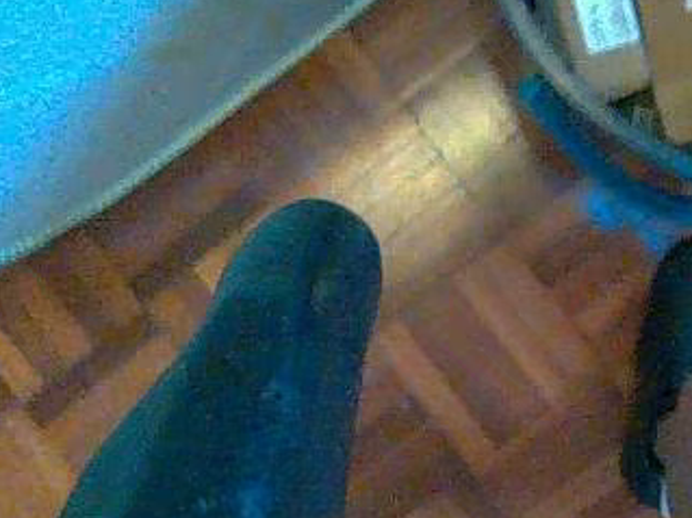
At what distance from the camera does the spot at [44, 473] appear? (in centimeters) Approximately 69.3 centimeters.
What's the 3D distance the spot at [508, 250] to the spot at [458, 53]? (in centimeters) Approximately 14.2 centimeters.
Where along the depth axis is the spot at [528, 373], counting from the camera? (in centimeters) Approximately 60.8 centimeters.
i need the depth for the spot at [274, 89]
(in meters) Approximately 0.627 meters.
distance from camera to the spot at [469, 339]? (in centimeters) Approximately 61.6 centimeters.
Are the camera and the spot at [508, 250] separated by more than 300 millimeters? Yes.
